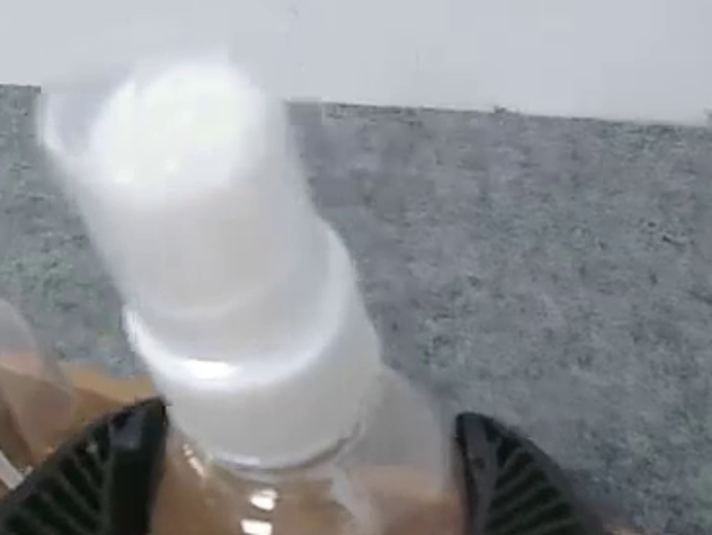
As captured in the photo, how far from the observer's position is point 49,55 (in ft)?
1.105

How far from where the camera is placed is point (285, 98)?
1.071 ft

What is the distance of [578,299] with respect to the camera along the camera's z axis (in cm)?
24.6

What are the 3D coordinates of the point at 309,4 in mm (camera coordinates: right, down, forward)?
(-16, -89, 296)

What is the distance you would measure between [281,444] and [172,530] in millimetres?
21

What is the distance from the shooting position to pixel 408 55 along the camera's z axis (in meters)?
0.303

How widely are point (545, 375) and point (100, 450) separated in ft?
0.477

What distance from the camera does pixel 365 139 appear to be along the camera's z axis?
0.306 metres

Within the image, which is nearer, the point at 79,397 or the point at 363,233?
the point at 79,397

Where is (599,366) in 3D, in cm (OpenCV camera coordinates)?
(6.2, 2.5, 23.1)

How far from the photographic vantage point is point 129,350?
246 millimetres

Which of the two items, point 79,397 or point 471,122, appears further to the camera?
point 471,122

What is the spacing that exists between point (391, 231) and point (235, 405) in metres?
0.184

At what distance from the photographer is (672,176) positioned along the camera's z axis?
0.915 ft

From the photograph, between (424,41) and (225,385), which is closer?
(225,385)

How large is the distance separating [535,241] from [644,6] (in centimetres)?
8.0

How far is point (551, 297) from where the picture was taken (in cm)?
24.8

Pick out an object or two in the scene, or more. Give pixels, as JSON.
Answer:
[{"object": "held bottle", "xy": [235, 289]}]
